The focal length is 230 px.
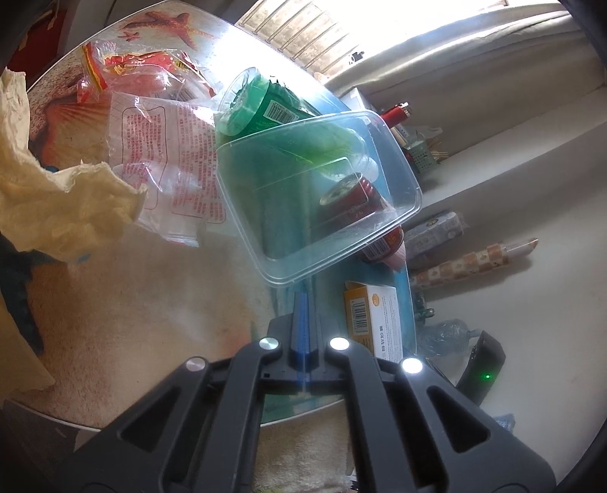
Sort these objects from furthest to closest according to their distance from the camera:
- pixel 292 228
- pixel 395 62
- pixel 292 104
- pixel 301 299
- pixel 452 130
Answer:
pixel 452 130 > pixel 395 62 > pixel 292 228 > pixel 292 104 > pixel 301 299

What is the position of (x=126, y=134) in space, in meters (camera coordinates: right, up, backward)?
(-0.123, 0.074, -0.113)

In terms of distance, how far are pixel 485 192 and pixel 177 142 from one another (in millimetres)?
1555

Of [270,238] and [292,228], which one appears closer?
[270,238]

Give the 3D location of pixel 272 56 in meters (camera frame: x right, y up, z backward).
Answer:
(-0.063, 0.353, -0.338)

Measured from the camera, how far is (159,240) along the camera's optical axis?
132mm

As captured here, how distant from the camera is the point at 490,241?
4.514 feet

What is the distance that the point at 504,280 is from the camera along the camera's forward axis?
1.221 metres

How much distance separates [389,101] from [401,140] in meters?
0.261

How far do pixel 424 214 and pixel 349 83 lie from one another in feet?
3.016

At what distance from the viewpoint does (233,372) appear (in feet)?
0.211

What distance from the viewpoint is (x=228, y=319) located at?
0.492 feet

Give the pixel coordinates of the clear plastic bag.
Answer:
[167,160]

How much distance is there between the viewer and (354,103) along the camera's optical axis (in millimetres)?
1008

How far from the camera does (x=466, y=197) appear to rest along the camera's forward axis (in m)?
1.165

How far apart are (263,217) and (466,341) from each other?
1606 mm

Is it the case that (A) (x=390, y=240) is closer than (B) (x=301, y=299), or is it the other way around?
(B) (x=301, y=299)

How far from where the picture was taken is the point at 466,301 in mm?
1412
